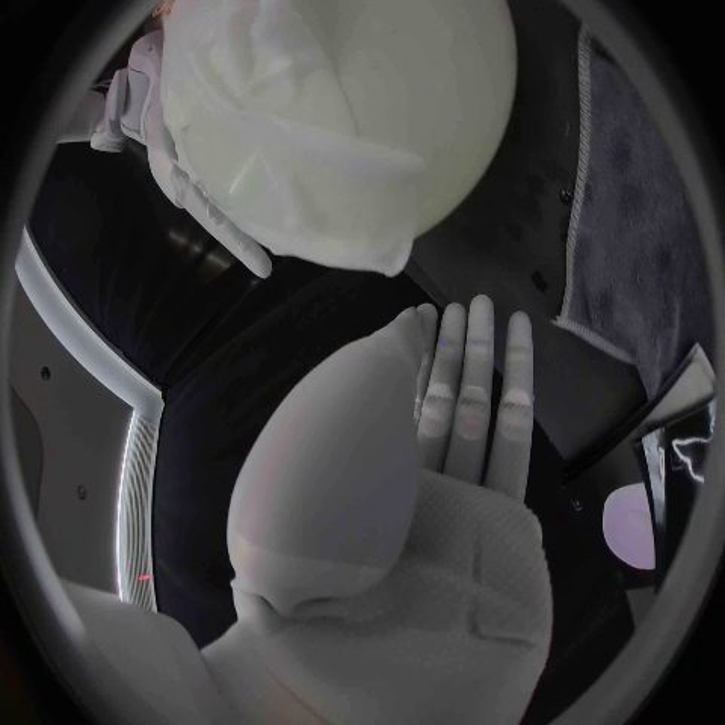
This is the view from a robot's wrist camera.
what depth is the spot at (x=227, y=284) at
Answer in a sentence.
From the lens, the spot at (x=227, y=284) is about 0.937 m away.
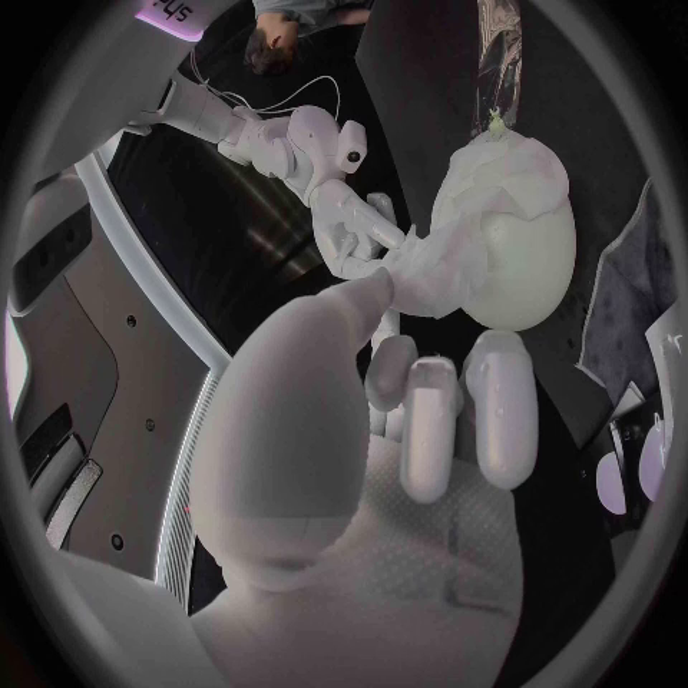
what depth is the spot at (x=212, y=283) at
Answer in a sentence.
From the lens, the spot at (x=212, y=283) is about 1.091 m away.
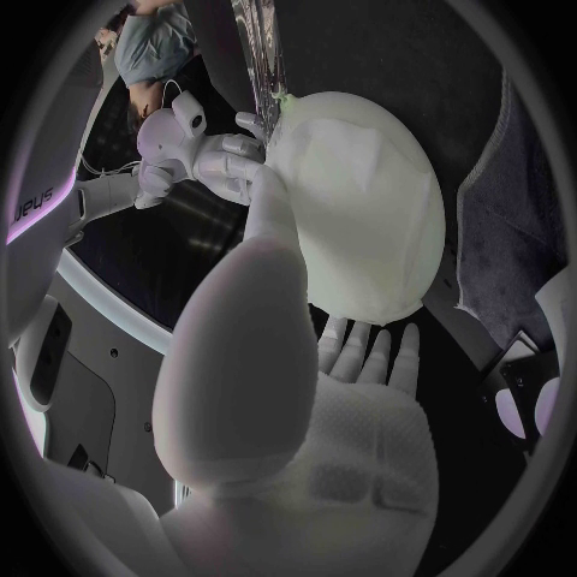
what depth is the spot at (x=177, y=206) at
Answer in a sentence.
From the lens, the spot at (x=177, y=206) is about 0.832 m away.
